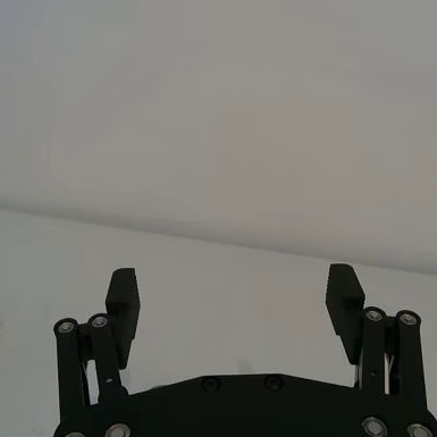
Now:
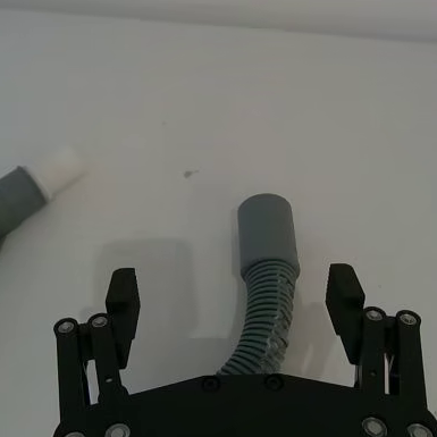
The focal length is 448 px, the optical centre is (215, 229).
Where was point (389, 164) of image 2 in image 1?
[284, 362]
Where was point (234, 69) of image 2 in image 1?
[169, 272]
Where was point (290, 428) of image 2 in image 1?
on the gripper
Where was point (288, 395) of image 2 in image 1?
on the gripper
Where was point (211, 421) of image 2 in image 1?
on the gripper
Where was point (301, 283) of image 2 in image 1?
out of view
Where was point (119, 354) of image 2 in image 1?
on the gripper
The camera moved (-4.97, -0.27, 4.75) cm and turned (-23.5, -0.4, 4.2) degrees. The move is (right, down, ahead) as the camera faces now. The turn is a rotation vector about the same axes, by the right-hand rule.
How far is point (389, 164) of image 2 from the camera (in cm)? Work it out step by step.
Same point in image 1: (284, 362)
Lens distortion: small
With the camera's turn undone = (284, 362) rotated by (23.5, 0.4, -4.2) degrees = (288, 169)
Shift in x = 288 - 389 = -101 px
Pixels from centre = 288 - 215 = 73 px
Depth = (focal length * move right - pixels from centre * move ahead) / shift = (448 * (-4.97) - 73 * 4.75) / (-101) = (-2226.56 - 346.75) / (-101) = -2573.31 / (-101) = 25.5 cm
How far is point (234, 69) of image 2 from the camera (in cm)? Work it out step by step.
Same point in image 1: (169, 272)
Lens distortion: small
With the camera's turn undone = (169, 272) rotated by (23.5, 0.4, -4.2) degrees = (167, 87)
Shift in x = 167 - 234 = -67 px
Pixels from centre = 167 - 215 = -48 px
Depth = (focal length * move right - pixels from centre * move ahead) / shift = (448 * (-4.97) - (-48) * 4.75) / (-67) = (-2226.56 - (-228)) / (-67) = -1998.56 / (-67) = 29.8 cm
